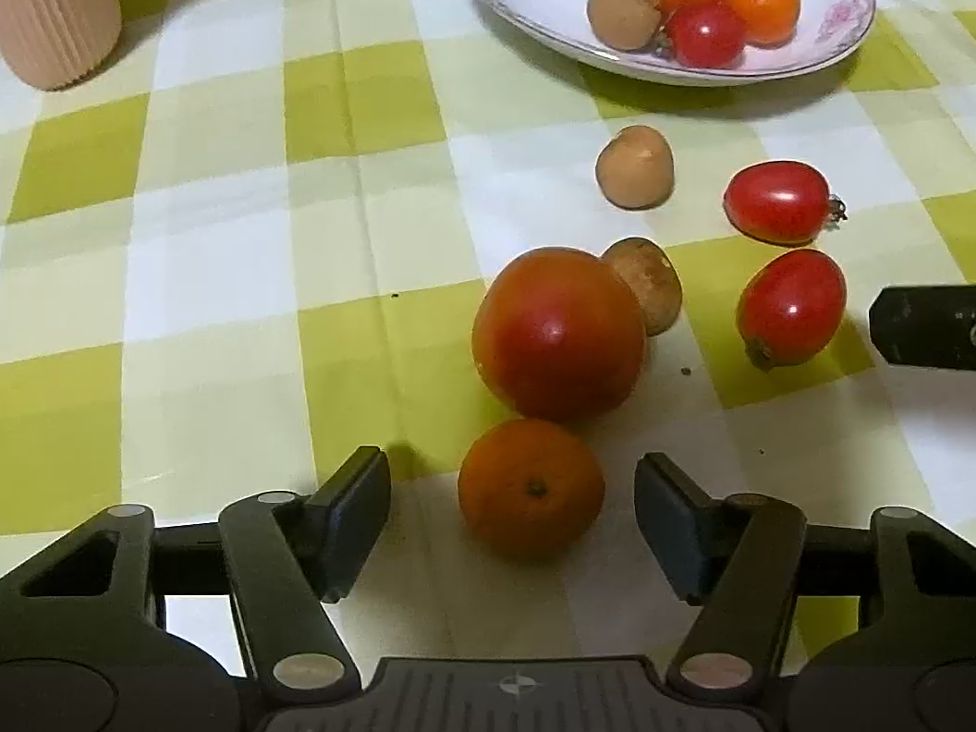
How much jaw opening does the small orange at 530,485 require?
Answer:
The real width of the small orange at 530,485 is roughly 0.032m.
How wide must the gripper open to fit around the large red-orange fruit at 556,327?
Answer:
The width across the large red-orange fruit at 556,327 works out to 0.041m.
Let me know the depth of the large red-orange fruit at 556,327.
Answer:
From where the picture was taken, the large red-orange fruit at 556,327 is about 0.153m away.
